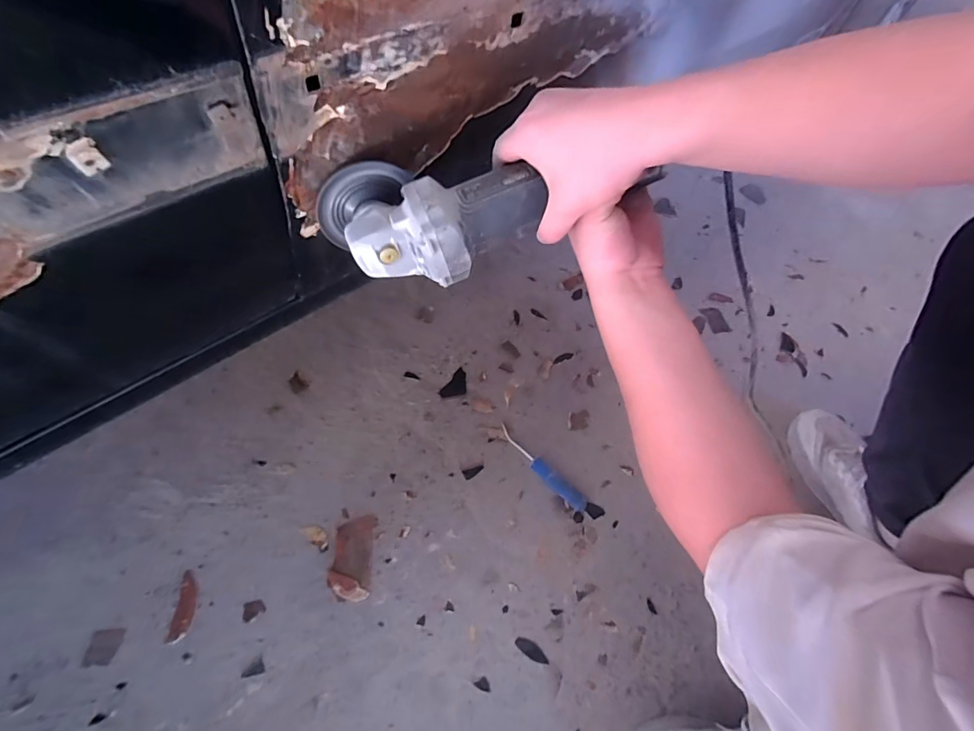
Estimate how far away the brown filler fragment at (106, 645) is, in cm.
56.3
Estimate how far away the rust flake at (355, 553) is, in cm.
62.3
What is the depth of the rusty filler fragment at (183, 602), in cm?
58.7
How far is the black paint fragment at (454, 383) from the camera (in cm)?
76.8
